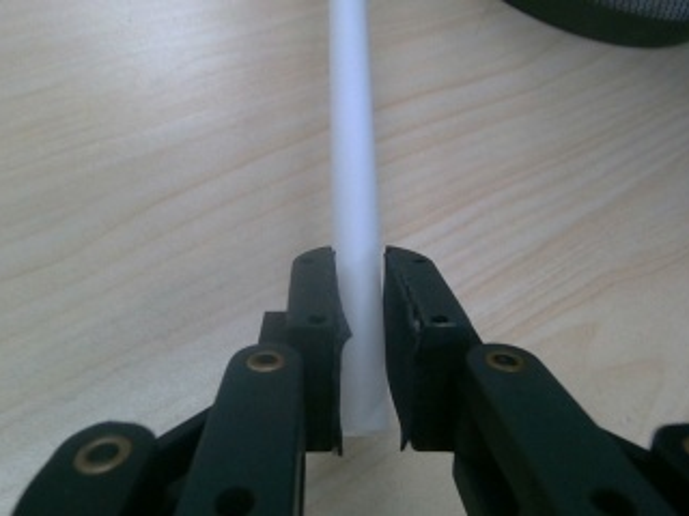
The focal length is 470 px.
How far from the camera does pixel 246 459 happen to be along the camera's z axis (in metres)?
0.05

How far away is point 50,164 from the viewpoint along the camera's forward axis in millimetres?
147

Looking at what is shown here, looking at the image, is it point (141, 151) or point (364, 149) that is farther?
point (141, 151)

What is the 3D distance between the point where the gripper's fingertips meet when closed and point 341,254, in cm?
0.9

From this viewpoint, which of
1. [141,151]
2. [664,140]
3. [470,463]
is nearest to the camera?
[470,463]

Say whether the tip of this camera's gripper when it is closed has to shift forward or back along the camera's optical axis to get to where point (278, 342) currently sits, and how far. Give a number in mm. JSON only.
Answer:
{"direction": "back", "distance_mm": 32}

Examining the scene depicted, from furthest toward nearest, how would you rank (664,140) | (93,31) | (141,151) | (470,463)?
(664,140), (93,31), (141,151), (470,463)

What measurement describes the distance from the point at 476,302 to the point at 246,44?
0.14m

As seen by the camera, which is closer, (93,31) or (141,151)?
(141,151)

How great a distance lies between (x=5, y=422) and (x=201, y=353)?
0.05 m

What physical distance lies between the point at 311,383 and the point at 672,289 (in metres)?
0.16

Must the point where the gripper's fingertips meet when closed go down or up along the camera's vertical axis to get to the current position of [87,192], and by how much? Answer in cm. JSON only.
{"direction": "up", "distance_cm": 2.9}

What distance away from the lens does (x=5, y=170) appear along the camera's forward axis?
0.14 metres

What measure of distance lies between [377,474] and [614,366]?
0.290 feet

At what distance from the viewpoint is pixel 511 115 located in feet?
0.68

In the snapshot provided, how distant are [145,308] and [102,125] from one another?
0.07 metres

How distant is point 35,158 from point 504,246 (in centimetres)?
16.4

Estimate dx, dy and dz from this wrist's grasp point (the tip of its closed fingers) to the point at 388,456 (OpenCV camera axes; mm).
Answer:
(10, 46, 14)

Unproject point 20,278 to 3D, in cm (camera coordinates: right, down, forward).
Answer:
(-9.3, 0.6, 12.8)

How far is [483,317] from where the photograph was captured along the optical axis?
155 mm

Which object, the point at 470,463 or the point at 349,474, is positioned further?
the point at 349,474

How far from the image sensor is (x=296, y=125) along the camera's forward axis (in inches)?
7.02

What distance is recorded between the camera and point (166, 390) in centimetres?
12.3

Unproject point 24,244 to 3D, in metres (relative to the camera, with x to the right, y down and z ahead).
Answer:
(-0.095, -0.004, 0.133)

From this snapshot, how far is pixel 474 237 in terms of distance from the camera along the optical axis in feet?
0.56

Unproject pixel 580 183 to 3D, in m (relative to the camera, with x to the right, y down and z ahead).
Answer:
(0.096, -0.030, 0.196)

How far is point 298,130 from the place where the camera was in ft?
0.58
